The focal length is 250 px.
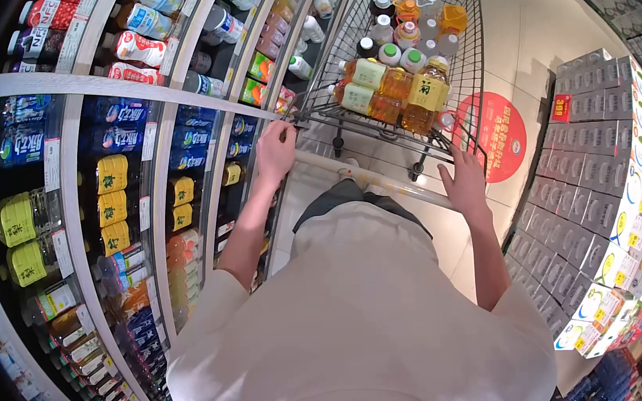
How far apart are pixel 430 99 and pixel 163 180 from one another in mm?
708

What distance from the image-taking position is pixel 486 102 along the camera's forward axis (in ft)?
3.708

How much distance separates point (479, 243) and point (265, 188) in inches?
17.86

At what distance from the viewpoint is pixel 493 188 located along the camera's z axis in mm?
1223

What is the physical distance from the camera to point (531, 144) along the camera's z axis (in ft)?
3.537

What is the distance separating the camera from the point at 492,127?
115.1 cm

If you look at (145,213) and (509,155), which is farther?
(509,155)

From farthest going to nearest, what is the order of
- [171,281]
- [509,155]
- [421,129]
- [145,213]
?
[509,155], [171,281], [421,129], [145,213]

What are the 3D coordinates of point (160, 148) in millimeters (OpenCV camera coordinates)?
(-386, -121, 485)

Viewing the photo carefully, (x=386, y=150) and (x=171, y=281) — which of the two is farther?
(x=386, y=150)

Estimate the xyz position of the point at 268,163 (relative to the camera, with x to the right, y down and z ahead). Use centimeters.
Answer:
(-11.2, -7.7, 50.8)

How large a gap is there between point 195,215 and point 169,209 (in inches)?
4.18

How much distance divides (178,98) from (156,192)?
0.239 m

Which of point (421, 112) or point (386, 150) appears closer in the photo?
point (421, 112)

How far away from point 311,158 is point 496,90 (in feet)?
4.376

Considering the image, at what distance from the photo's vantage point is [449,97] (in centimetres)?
69.8

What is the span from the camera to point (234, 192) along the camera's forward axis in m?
1.089

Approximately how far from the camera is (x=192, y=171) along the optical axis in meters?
0.759

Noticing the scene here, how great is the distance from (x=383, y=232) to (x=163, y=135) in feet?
1.810

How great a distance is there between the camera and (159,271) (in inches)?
22.81

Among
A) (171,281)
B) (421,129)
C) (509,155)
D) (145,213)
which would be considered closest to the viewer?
(145,213)

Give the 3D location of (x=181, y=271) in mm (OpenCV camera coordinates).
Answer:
(-500, 252, 744)

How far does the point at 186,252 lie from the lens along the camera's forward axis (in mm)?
764
